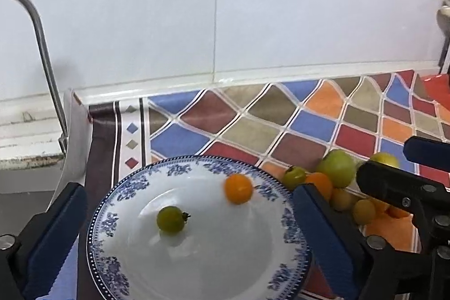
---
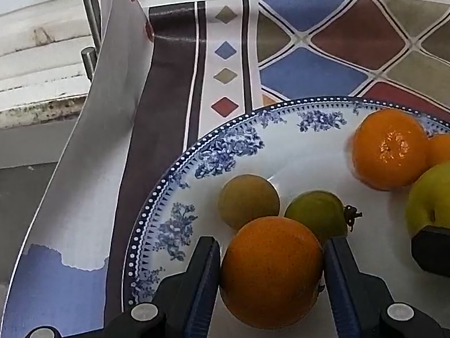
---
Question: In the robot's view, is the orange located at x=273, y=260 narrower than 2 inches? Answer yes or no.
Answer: Yes

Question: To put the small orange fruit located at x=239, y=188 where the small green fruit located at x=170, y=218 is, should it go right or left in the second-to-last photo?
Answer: Left

